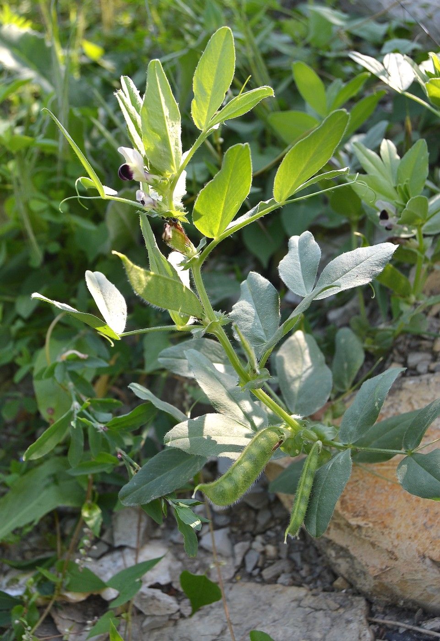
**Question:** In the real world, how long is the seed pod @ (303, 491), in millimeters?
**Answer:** 45 mm

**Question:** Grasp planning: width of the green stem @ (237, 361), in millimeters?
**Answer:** 4 mm

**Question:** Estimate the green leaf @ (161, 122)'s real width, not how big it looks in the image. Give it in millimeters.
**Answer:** 15 mm

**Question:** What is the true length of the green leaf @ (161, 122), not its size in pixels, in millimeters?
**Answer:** 45 mm

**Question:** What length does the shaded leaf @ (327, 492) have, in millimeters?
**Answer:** 39 mm

